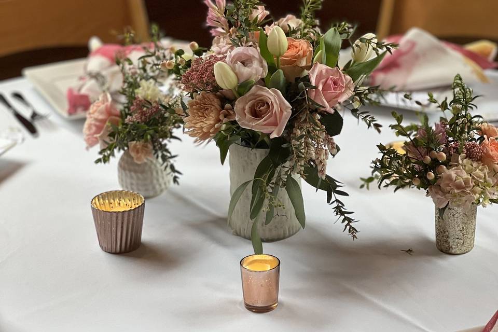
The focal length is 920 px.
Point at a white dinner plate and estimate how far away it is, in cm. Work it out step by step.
Position in the image: (56, 83)
Edge pixels: (44, 64), (81, 118)
Size in pixels = √((81 − 44)² + (118 − 64)²) = 65 px
Real size ≈ 12.6 cm
Depth = focal length × real size / size in pixels = 920 × 12.6 / 65 = 178.3 cm
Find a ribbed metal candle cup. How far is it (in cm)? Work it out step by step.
Position in the image: (119, 220)
Edge pixels: (117, 190), (120, 253)
Size in pixels = √((120 − 117)² + (253 − 190)²) = 63 px
Real size ≈ 8.0 cm
Depth = focal length × real size / size in pixels = 920 × 8.0 / 63 = 116.8 cm
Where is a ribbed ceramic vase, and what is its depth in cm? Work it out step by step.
Position in the image: (241, 210)
Edge pixels: (232, 144), (277, 240)
Size in pixels = √((277 − 232)² + (240 − 144)²) = 106 px
Real size ≈ 13.7 cm
Depth = focal length × real size / size in pixels = 920 × 13.7 / 106 = 118.9 cm
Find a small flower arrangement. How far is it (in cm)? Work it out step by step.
Position in the image: (137, 111)
Edge pixels: (108, 161), (156, 30)
Size in pixels = √((156 − 108)² + (161 − 30)²) = 140 px
Real size ≈ 19.5 cm
Depth = focal length × real size / size in pixels = 920 × 19.5 / 140 = 128.1 cm
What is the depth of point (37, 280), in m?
1.12
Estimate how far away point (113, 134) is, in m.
1.26
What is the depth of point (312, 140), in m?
1.09
